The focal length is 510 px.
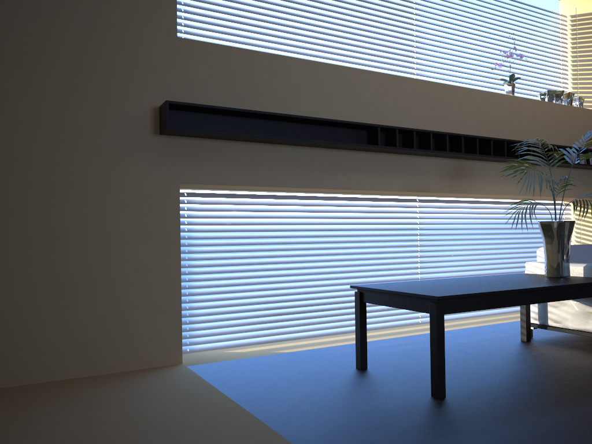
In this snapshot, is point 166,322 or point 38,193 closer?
point 38,193

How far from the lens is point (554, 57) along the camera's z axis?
6761mm

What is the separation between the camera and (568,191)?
6.29m

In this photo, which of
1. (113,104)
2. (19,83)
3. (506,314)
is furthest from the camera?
(506,314)

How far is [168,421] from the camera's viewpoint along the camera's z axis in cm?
271

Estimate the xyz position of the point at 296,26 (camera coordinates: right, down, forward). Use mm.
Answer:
(8, -2002, 4904)

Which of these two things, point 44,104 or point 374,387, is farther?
point 44,104

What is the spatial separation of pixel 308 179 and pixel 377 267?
1.37 meters

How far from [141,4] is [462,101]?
11.0 ft

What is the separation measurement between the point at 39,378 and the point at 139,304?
2.67 ft

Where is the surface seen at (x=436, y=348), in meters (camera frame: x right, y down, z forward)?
(0.83, 0.66, 3.02)

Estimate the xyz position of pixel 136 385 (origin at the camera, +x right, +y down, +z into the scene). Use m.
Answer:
(-1.05, 0.99, 3.39)

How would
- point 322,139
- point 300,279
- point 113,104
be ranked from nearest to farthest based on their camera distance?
point 113,104
point 322,139
point 300,279

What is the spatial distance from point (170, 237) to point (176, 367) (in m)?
0.98

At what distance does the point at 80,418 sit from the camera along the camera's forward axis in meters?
2.77

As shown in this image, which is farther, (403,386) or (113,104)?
(113,104)

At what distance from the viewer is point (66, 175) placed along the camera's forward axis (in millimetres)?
3592

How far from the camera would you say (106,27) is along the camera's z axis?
373 centimetres

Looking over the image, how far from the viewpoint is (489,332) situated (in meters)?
5.01

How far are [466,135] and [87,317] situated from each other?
12.8 feet

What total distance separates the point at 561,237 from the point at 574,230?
3.26 metres

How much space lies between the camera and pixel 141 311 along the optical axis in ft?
12.6

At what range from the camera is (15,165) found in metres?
3.44
